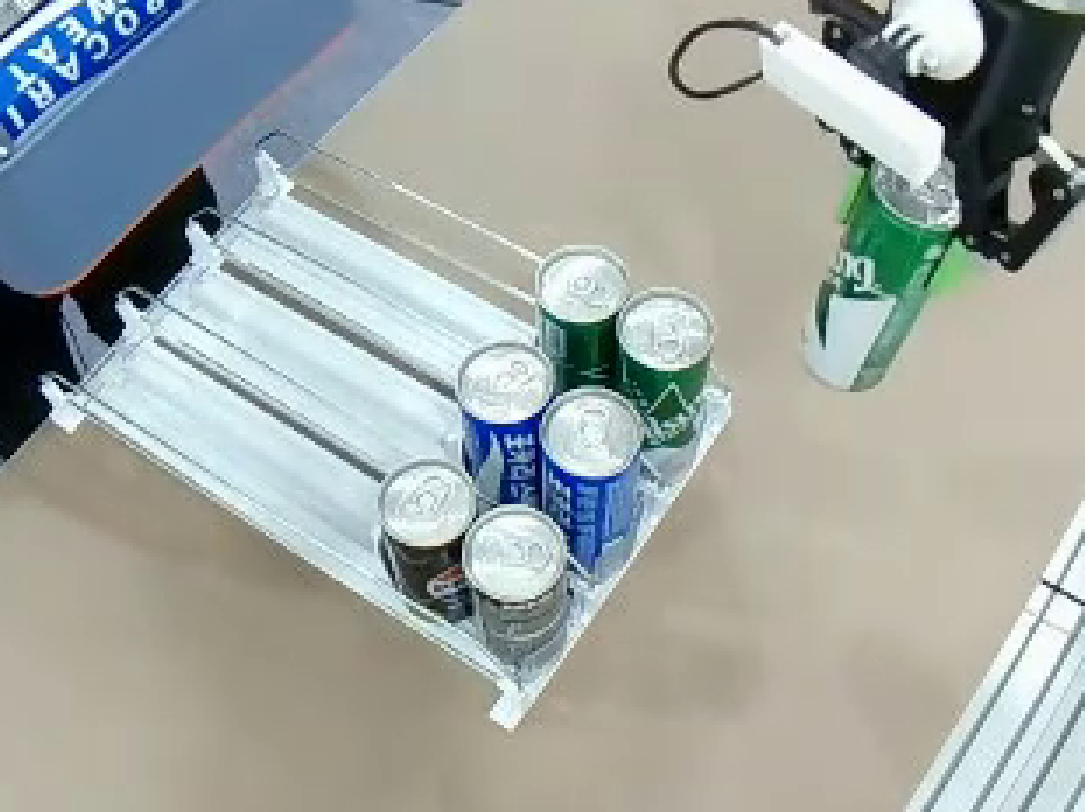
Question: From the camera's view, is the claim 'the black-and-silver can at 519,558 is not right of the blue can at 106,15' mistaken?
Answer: yes

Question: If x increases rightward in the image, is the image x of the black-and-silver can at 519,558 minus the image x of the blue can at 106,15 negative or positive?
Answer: positive

